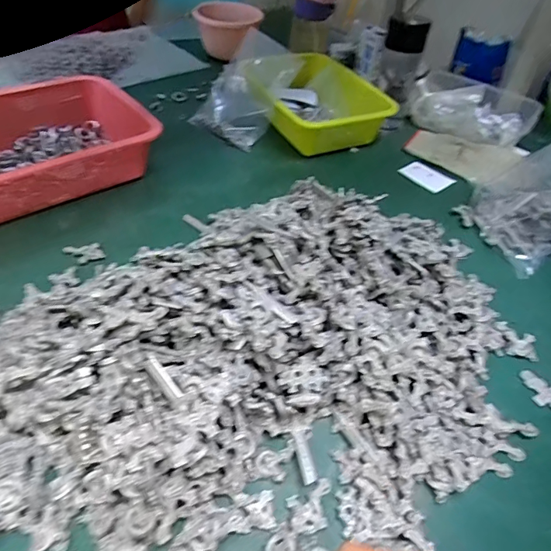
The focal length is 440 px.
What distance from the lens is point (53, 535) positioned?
316 millimetres

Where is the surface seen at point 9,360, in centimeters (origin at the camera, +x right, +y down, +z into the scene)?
(-22.0, 7.0, 36.8)

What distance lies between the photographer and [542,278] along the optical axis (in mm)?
559

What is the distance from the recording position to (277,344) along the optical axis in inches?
15.44

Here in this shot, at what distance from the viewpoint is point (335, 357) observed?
406mm

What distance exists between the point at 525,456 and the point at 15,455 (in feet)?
1.374

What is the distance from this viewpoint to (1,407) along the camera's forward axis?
0.365 meters

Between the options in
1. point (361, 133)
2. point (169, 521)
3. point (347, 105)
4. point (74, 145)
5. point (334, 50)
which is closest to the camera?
point (169, 521)

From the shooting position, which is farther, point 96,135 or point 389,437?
point 96,135

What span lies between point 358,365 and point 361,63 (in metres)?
0.791

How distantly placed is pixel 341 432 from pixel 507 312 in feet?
0.945

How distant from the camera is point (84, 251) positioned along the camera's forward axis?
535mm

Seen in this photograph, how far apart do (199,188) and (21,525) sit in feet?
1.553

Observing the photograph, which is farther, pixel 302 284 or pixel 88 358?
pixel 302 284

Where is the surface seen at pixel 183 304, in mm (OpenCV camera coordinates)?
(-83, 26, 399)

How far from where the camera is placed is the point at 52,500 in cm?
32.7

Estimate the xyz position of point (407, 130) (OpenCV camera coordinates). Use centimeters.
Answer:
(25.1, -27.6, 84.7)

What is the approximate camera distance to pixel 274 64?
73.9 centimetres

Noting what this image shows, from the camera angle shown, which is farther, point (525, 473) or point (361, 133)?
point (361, 133)

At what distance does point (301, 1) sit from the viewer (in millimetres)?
901

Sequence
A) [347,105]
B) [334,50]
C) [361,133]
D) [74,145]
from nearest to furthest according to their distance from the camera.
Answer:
[74,145], [361,133], [347,105], [334,50]

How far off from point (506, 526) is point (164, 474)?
0.267 metres

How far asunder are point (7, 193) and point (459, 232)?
61.7 centimetres
